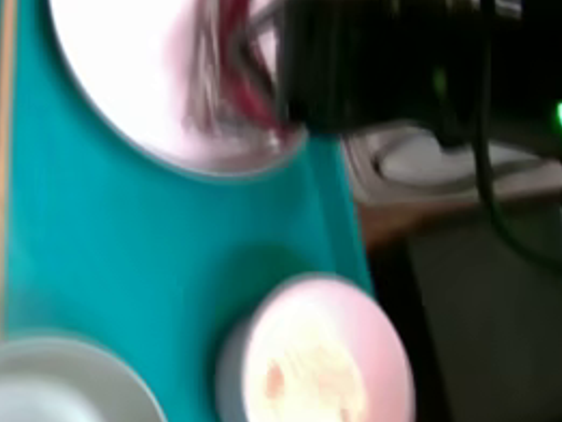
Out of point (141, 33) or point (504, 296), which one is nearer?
point (141, 33)

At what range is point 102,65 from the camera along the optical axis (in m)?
0.386

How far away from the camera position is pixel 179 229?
402 mm

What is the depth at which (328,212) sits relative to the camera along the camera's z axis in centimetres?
47.3

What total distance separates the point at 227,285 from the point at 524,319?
0.282 m

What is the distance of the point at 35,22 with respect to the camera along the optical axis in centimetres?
38.0

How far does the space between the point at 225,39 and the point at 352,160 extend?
12.4cm

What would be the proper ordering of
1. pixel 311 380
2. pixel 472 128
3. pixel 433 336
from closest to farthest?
pixel 472 128 → pixel 311 380 → pixel 433 336

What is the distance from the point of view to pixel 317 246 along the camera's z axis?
18.20 inches

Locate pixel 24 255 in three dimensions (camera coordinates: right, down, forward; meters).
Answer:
(-0.129, 0.022, 0.342)

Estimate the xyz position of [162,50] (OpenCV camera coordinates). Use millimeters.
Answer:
(-71, -94, 420)

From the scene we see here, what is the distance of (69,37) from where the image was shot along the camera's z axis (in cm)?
37.0

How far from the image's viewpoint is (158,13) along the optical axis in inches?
16.74

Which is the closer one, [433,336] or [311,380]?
[311,380]

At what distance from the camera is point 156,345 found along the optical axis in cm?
37.4

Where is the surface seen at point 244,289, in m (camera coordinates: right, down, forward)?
(-0.023, 0.048, 0.418)

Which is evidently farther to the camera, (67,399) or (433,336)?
(433,336)

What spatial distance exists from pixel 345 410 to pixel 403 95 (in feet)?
0.623

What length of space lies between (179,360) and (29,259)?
0.099 m

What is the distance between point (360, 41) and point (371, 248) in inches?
7.70

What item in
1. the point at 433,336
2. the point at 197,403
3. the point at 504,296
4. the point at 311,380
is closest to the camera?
the point at 197,403

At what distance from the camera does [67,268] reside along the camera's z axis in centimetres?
35.5

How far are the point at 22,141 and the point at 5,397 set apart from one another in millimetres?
132
